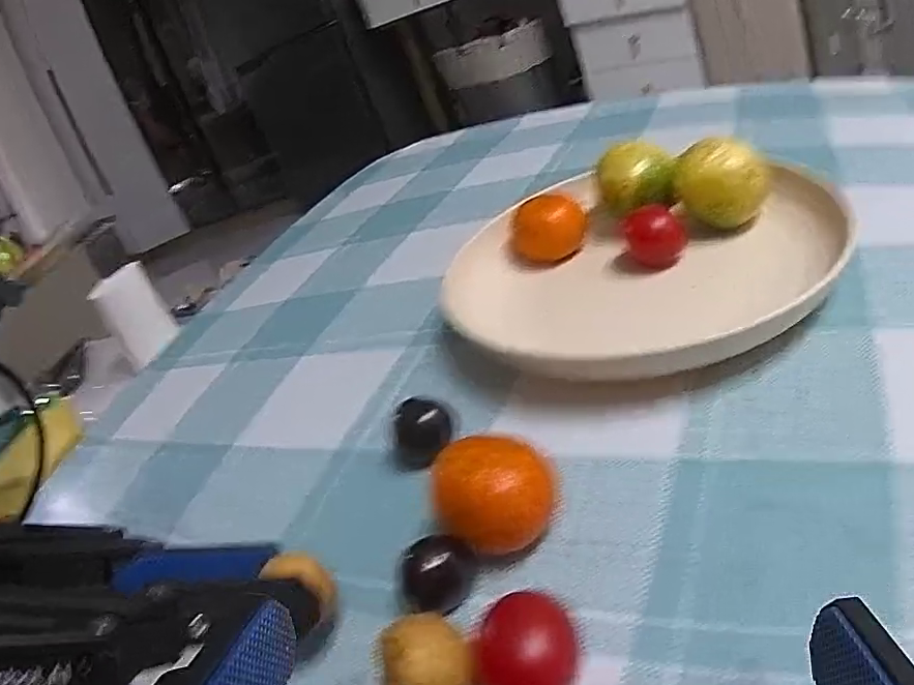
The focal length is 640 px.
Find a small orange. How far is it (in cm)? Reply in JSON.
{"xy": [549, 226], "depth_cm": 31.6}
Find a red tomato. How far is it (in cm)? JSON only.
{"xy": [525, 636], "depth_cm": 15.0}
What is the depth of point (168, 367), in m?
0.41
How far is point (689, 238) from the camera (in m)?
0.31
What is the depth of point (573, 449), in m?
0.23
